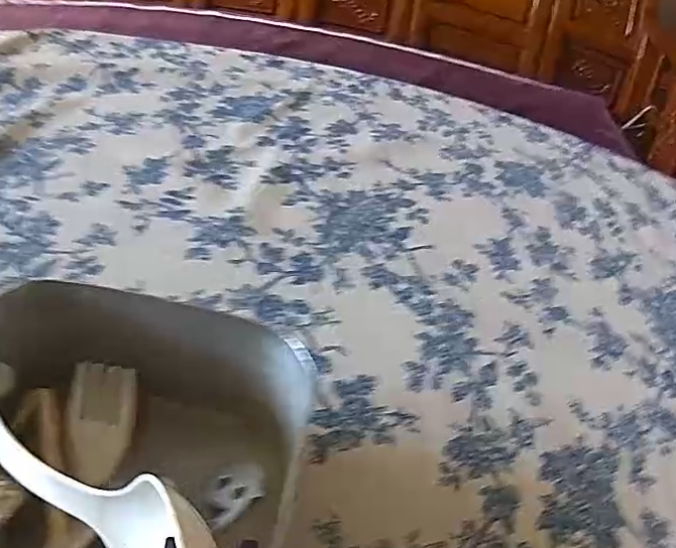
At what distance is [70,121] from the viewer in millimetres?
440

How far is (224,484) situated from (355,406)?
0.07 metres

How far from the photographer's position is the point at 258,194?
39.0 cm

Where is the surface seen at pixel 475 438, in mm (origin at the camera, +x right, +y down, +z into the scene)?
(64, 71, 269)

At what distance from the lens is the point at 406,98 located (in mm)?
592

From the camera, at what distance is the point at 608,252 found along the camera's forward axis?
44.5 cm

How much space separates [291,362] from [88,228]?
0.18 metres

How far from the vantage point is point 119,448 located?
8.42 inches

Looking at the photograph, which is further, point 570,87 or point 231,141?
point 570,87

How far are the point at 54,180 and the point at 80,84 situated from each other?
0.582ft

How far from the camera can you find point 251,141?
1.484ft

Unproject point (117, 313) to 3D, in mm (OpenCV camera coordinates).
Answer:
(-81, 14, 221)

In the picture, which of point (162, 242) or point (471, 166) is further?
point (471, 166)

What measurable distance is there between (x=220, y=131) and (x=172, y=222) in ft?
0.46

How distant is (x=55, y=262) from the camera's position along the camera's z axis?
306mm

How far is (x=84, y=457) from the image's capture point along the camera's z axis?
0.21 metres

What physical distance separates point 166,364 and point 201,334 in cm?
2.2

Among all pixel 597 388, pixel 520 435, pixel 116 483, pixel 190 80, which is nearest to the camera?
pixel 116 483

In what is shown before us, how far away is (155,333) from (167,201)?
0.539 feet

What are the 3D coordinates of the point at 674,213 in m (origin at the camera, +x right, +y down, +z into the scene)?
(0.337, -0.076, 0.556)

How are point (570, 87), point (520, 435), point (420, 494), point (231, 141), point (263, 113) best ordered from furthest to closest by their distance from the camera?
point (570, 87)
point (263, 113)
point (231, 141)
point (520, 435)
point (420, 494)

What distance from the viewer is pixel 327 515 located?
0.22 meters

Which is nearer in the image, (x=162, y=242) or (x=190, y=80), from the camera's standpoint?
(x=162, y=242)
